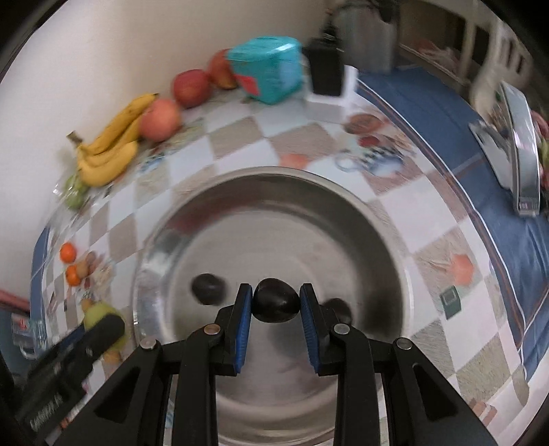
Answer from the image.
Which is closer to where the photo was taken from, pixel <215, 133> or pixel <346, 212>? pixel <346, 212>
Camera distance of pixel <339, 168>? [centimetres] 19.4
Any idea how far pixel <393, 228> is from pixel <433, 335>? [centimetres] 10.2
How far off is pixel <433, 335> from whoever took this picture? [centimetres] 12.2
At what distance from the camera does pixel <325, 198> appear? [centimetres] 15.9
